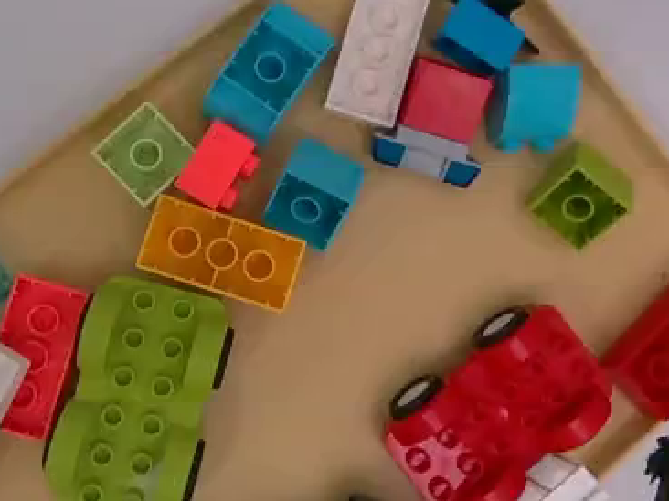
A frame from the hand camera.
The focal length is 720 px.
one of the crowded blocks width (real): 3.3cm.
the crowded blocks max extent: 6.6cm.
range to the crowded blocks: 29.9cm.
